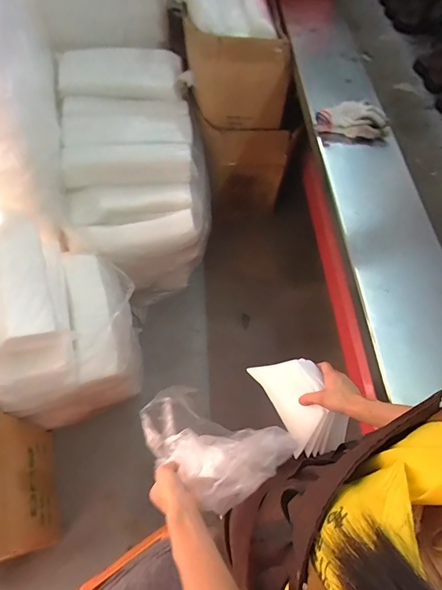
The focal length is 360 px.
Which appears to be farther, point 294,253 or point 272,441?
point 294,253

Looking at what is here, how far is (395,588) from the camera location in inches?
7.29

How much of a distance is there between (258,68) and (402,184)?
61.9 centimetres

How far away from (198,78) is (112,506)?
1.545 metres

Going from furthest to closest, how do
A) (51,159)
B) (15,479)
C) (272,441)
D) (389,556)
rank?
1. (51,159)
2. (15,479)
3. (272,441)
4. (389,556)

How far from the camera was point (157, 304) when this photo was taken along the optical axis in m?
1.440

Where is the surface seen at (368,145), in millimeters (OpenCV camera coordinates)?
(384, -388, 947)

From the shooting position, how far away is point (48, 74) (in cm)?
124.3

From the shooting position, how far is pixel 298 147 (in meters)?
1.416

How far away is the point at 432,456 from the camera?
0.857ft

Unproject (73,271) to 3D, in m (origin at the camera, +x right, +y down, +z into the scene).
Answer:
(-0.462, -0.073, 1.139)

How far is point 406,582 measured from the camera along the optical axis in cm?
18.7

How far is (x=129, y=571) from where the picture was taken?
69.7 cm

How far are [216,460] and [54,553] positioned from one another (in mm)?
992

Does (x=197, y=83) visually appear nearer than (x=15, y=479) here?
No

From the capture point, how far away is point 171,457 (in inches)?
22.89

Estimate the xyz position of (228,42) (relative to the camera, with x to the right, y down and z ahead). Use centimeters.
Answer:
(2.6, -81.1, 117.2)

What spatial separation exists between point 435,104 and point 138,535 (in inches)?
67.33

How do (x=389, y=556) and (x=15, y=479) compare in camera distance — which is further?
(x=15, y=479)

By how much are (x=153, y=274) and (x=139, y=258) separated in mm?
114

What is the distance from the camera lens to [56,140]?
1.208m

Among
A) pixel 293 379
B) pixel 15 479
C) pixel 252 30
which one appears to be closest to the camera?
pixel 293 379

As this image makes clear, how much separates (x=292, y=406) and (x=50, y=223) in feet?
2.971
